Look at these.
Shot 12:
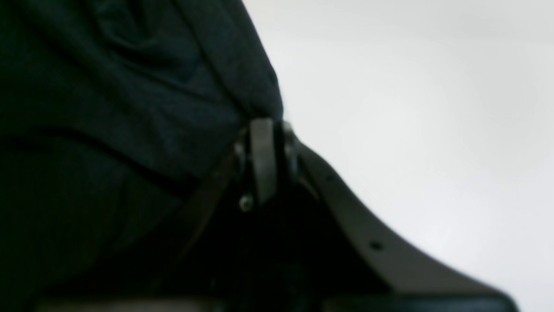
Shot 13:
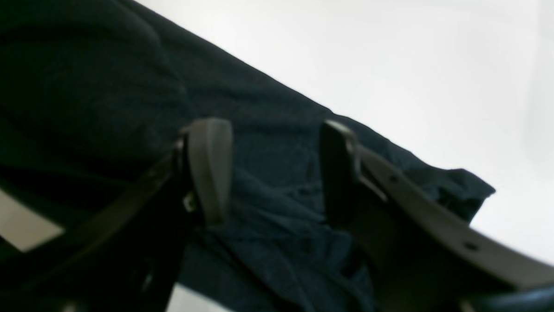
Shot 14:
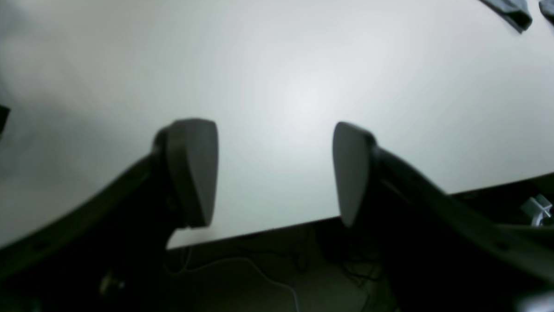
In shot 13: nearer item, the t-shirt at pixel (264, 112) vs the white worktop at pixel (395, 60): the t-shirt
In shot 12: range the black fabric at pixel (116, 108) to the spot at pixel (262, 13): 9.3cm
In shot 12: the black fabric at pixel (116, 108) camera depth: 13.2cm
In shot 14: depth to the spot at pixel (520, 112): 32.7cm
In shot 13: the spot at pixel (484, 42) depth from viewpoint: 24.6cm
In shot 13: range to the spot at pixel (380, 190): 7.3cm
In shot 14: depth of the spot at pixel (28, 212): 15.1cm
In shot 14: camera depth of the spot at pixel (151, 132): 18.2cm
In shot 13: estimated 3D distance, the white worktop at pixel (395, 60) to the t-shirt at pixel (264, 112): 13.6cm
